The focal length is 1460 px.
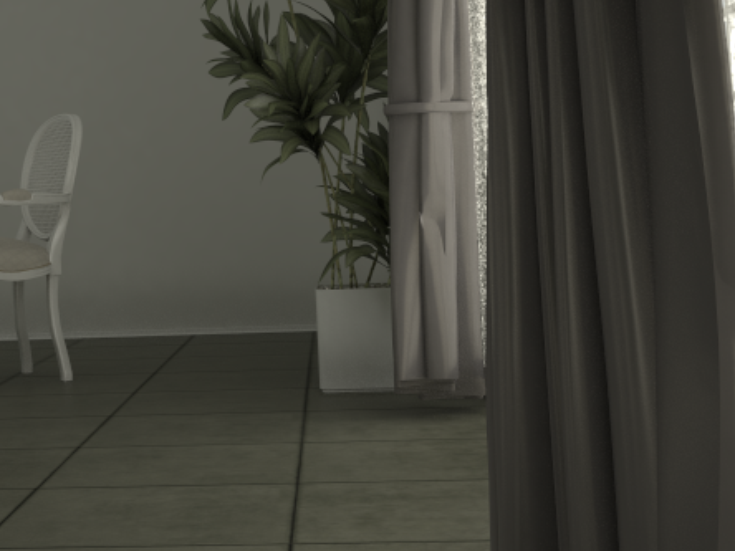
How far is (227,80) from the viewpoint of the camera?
298 inches

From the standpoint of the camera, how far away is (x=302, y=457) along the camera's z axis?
3.83 metres

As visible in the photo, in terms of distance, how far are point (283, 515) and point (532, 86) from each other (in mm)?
1618

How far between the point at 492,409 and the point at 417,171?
2693mm

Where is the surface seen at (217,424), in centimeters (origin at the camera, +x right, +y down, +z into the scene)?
(-45, 45, 443)

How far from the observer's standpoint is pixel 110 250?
7596 millimetres

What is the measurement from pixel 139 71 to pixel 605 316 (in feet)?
20.3

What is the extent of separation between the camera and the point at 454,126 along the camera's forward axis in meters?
4.49

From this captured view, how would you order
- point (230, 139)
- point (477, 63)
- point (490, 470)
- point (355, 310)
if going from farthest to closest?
point (230, 139) > point (355, 310) > point (477, 63) > point (490, 470)

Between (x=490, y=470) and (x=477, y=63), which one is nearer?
(x=490, y=470)

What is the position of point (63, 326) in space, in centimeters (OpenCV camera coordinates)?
(-159, 28, 761)

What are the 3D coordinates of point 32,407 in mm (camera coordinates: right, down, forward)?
(-1129, 450, 4903)

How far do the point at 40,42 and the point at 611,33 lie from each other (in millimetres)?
6308

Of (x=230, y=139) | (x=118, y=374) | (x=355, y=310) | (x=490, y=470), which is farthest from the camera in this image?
(x=230, y=139)

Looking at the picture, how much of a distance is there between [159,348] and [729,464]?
5.42 m

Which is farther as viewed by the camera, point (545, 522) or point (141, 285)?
point (141, 285)

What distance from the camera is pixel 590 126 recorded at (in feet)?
5.38

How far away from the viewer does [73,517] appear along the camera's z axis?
124 inches

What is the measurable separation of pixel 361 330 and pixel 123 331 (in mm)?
2802

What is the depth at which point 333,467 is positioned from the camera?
368 cm

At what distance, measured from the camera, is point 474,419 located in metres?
4.43

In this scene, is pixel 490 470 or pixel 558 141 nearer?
pixel 558 141

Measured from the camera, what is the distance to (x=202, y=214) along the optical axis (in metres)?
7.60
